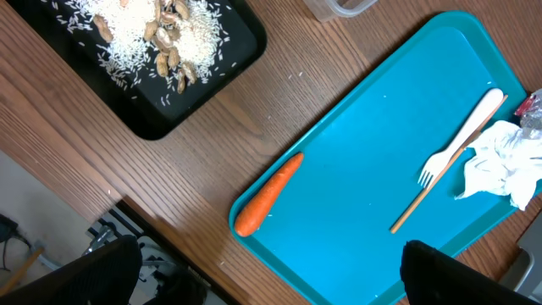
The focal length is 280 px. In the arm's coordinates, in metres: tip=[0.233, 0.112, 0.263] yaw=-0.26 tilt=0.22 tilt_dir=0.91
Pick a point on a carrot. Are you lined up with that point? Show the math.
Carrot: at (251, 217)
Spot straight below the gripper: (253, 126)
Error right in the picture ≈ -0.005 m
Error up in the picture ≈ -0.115 m
Picture right, in the arm's axes = (cos(yaw), sin(yaw)) = (cos(-0.26), sin(-0.26)) = (0.966, -0.257)
Picture up, in the arm's axes = (-sin(yaw), cos(yaw)) = (0.257, 0.966)
Move = error right · picture right + error up · picture up = -0.005 · (0.966, -0.257) + (-0.115) · (0.257, 0.966) = (-0.034, -0.110) m
New position = tip + move = (0.233, 0.112) + (-0.034, -0.110) = (0.199, 0.002) m
Distance to move = √((-0.034)² + (-0.110)²) = 0.115 m
Lined up (within 0.02 m)? 0.115 ≥ 0.02, so no
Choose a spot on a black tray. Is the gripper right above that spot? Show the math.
Black tray: at (149, 118)
Spot straight below the gripper: (253, 126)
Error right in the picture ≈ -0.129 m
Error up in the picture ≈ 0.011 m
Picture right, in the arm's axes = (cos(yaw), sin(yaw)) = (cos(-0.26), sin(-0.26)) = (0.966, -0.257)
Picture up, in the arm's axes = (-sin(yaw), cos(yaw)) = (0.257, 0.966)
Move = error right · picture right + error up · picture up = -0.129 · (0.966, -0.257) + 0.011 · (0.257, 0.966) = (-0.122, 0.044) m
New position = tip + move = (0.233, 0.112) + (-0.122, 0.044) = (0.111, 0.156) m
Distance to move = √((-0.122)² + 0.044²) = 0.130 m
Lined up (within 0.02 m)? 0.130 ≥ 0.02, so no
